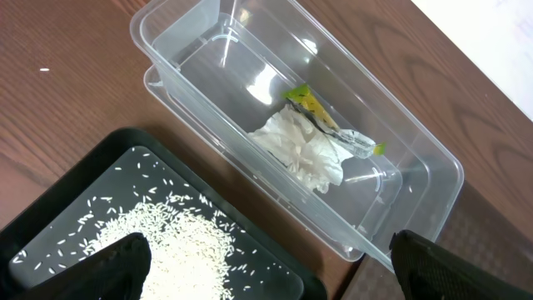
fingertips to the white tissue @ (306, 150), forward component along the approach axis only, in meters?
0.196
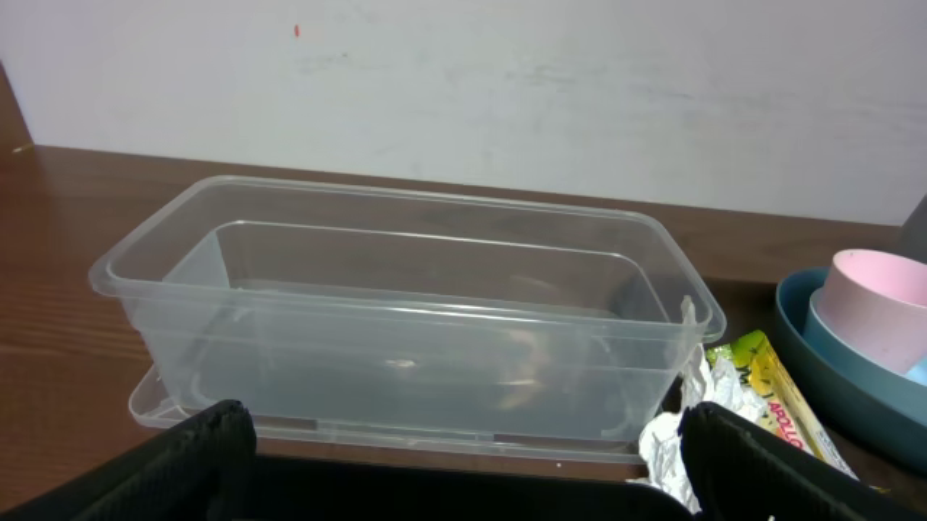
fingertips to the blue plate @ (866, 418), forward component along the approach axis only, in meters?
0.145
